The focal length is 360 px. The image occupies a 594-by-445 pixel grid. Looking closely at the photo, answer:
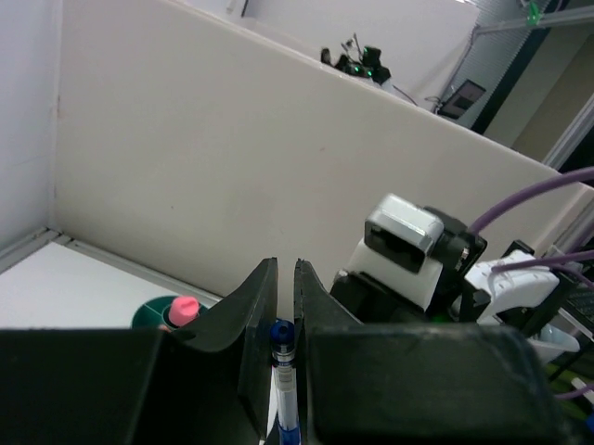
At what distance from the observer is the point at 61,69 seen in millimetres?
711

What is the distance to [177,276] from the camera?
35.91 inches

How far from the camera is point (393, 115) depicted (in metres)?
0.673

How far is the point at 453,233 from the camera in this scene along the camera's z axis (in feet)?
0.703

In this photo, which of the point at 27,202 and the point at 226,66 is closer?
the point at 226,66

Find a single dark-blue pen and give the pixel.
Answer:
[282,375]

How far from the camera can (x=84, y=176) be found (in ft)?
2.672

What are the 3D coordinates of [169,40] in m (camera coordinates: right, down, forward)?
(-0.241, -0.336, 0.664)

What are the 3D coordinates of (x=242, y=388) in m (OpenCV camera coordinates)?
(-0.010, 0.027, 0.060)

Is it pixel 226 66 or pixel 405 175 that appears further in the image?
pixel 405 175

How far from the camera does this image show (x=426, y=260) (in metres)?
0.219

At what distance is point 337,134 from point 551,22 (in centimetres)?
89.6

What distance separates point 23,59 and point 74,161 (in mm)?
230

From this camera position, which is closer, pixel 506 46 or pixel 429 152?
pixel 429 152

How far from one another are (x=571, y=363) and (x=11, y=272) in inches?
54.48

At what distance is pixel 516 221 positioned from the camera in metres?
0.741

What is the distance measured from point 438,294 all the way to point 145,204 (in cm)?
71.5

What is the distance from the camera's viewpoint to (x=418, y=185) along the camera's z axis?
731 mm
